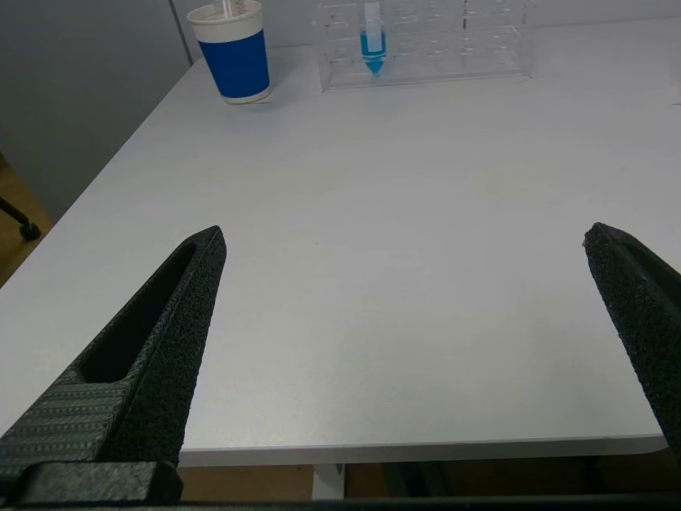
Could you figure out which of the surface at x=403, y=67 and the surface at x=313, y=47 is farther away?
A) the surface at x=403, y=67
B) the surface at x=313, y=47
B
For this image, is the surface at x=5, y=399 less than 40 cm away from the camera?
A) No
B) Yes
B
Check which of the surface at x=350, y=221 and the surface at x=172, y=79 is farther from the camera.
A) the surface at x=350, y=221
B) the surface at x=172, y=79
B
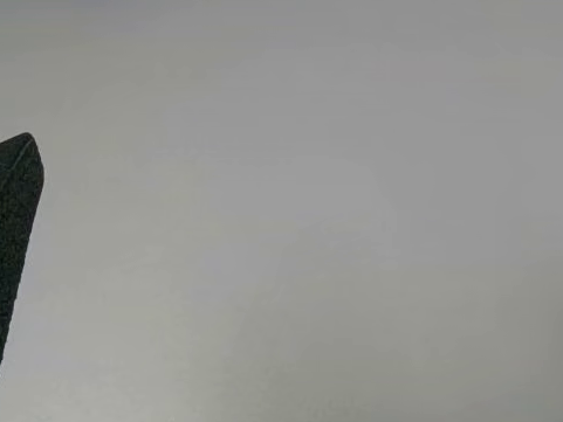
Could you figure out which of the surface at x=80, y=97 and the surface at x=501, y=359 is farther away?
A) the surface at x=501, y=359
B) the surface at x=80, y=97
B
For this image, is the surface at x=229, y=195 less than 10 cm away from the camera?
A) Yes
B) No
B
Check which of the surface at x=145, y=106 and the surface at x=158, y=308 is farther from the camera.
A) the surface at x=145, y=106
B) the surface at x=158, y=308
A
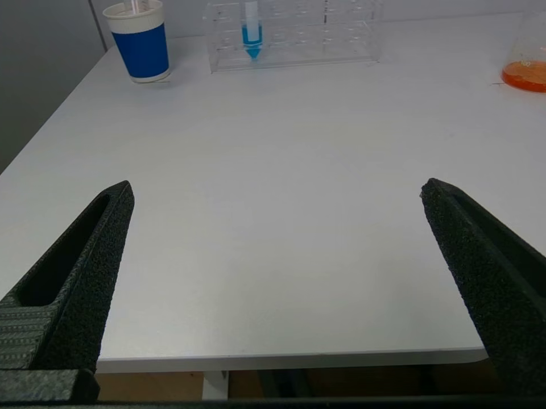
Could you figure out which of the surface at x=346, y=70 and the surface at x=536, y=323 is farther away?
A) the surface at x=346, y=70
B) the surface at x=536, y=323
A
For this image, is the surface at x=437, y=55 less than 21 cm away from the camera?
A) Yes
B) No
B
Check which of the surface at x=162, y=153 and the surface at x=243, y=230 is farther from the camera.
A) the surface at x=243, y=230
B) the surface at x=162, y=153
B
